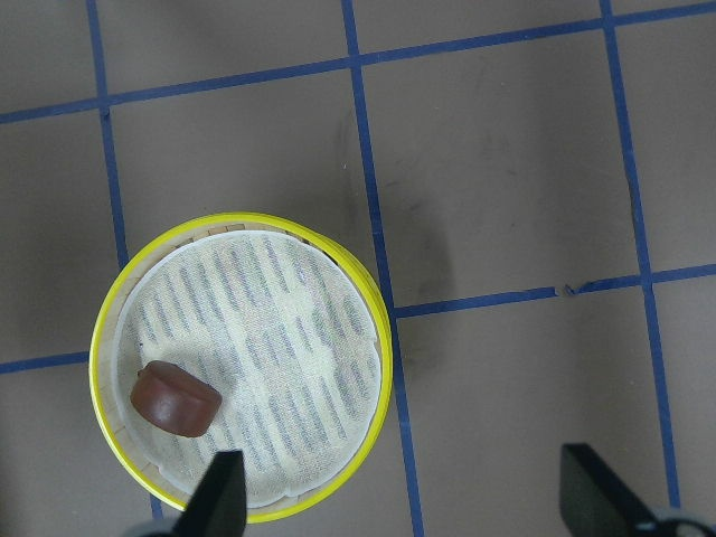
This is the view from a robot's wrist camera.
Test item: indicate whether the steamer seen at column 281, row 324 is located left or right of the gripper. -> left
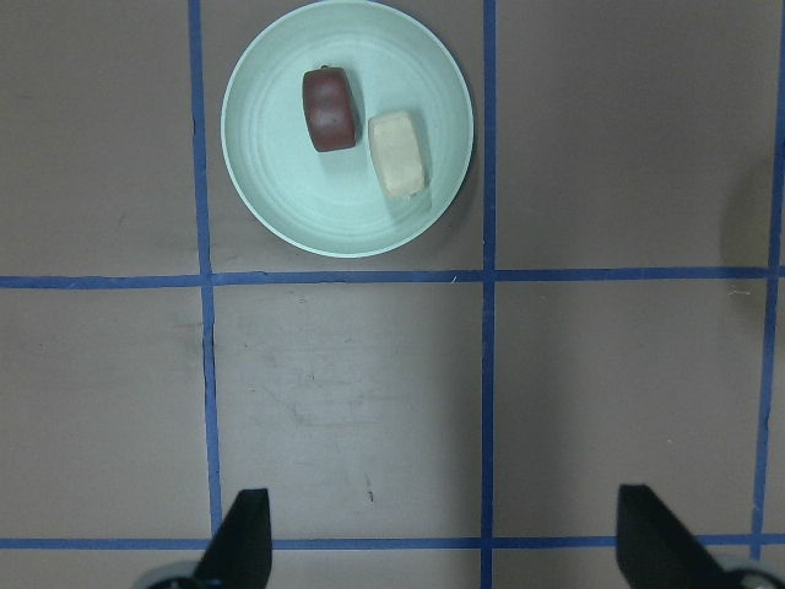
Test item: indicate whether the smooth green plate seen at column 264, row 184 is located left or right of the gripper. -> left
